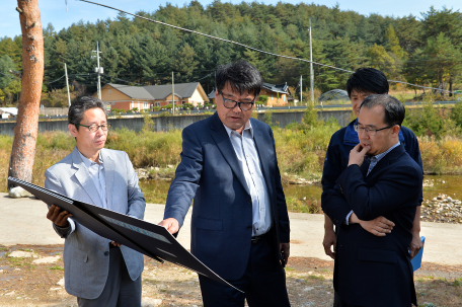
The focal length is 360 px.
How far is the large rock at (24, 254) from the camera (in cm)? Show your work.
Edges: (8, 254), (37, 255)
Real size ≈ 35.7 cm
Apparent size = √((37 - 8)² + (255 - 254)²) = 29 px
Depth = focal length · real size / apparent size = 360 · 35.7 / 29 = 443.2 cm
